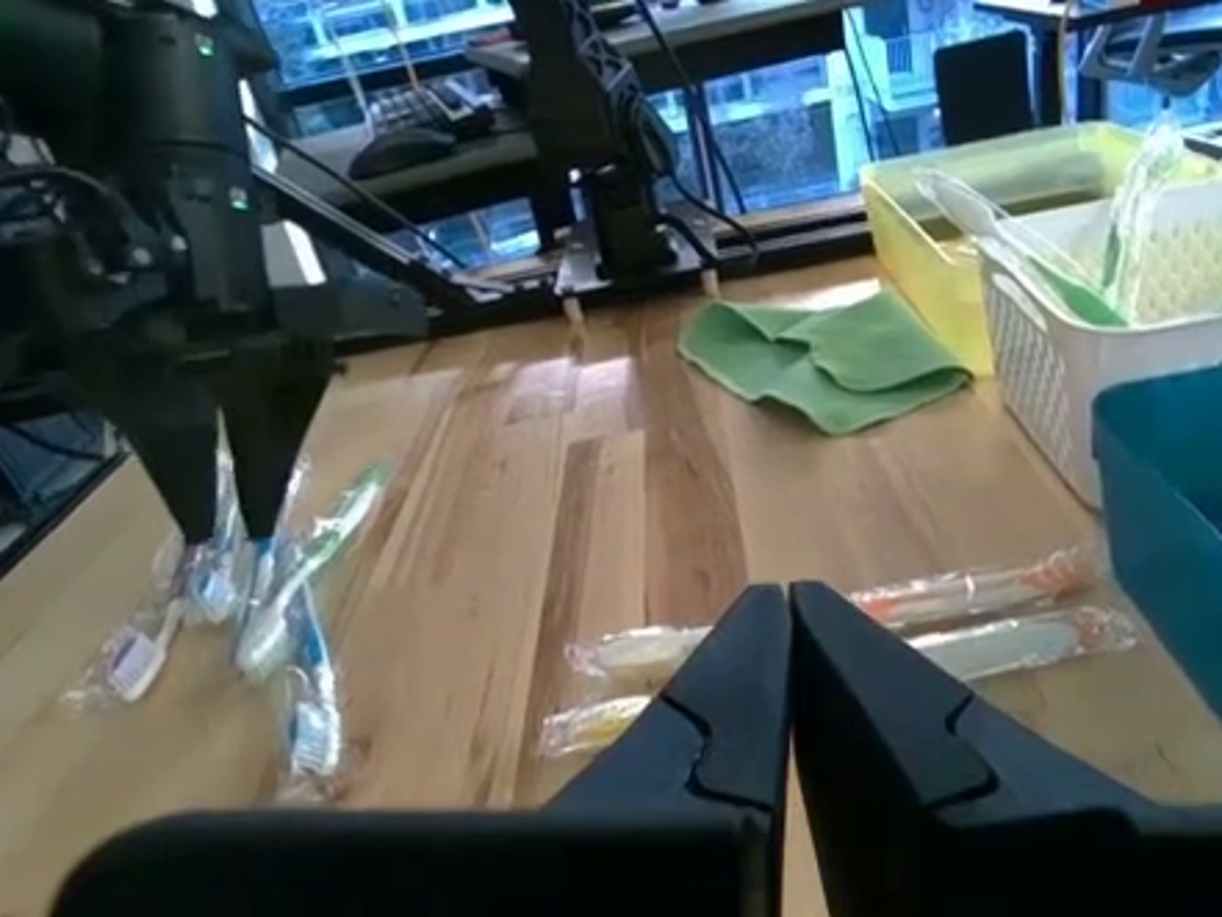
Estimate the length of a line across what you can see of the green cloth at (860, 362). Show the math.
True size ≈ 14.7 cm
Endpoints: (706, 373), (952, 357)
Size in pixels = √((952 - 706)² + (373 - 357)²) = 247 px
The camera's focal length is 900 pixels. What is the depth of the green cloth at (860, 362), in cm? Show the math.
Depth = focal length × true size / size in pixels = 900 × 14.7 / 247 = 53.6 cm
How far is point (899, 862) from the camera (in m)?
0.06
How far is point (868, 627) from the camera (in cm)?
9.1
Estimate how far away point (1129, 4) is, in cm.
201.7
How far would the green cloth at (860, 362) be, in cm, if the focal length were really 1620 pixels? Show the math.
Depth = focal length × true size / size in pixels = 1620 × 14.7 / 247 = 96.4 cm
